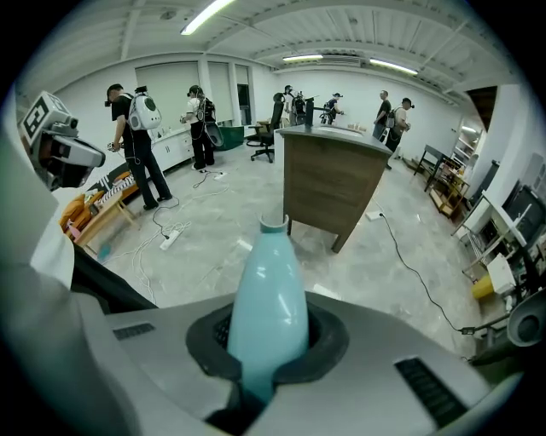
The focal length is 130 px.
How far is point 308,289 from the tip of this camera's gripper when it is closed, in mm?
756

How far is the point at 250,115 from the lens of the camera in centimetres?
368.3

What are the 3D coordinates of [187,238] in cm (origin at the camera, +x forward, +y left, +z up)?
(104.0, 78.1, -14.2)

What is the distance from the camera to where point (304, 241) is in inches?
38.68

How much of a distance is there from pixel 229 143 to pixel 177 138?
1.294m

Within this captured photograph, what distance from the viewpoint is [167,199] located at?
1.513m

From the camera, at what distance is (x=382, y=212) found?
3.890ft

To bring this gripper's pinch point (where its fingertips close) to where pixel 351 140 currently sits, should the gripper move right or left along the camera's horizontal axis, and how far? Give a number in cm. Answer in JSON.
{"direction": "right", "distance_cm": 30.1}

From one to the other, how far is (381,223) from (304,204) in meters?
0.978

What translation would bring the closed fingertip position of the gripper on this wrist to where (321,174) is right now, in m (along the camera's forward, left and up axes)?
(0.463, -0.234, 0.283)

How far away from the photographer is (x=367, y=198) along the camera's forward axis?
0.533 metres

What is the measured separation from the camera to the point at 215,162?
236.4 centimetres

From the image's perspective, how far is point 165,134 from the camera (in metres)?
1.956

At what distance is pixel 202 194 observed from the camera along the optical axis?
1525 millimetres

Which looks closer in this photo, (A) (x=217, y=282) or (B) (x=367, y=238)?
(A) (x=217, y=282)

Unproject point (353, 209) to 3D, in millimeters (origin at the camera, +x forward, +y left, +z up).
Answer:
(608, -419, 65)

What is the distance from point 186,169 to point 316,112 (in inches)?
168.49

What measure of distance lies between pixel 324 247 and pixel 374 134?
3532 millimetres

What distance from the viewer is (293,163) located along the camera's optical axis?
594mm

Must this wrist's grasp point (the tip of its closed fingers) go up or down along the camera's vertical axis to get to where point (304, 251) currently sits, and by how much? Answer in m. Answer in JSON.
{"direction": "down", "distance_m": 0.162}

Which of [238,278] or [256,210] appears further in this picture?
[256,210]

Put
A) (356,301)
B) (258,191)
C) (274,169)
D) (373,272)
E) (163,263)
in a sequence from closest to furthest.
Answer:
(356,301) → (373,272) → (163,263) → (258,191) → (274,169)

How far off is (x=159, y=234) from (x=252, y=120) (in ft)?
15.126

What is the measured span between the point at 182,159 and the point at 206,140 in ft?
2.636

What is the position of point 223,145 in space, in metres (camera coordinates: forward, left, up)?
(2.818, 1.233, 1.933)

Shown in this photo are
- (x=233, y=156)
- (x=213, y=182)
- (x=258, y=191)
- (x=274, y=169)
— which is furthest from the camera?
(x=233, y=156)
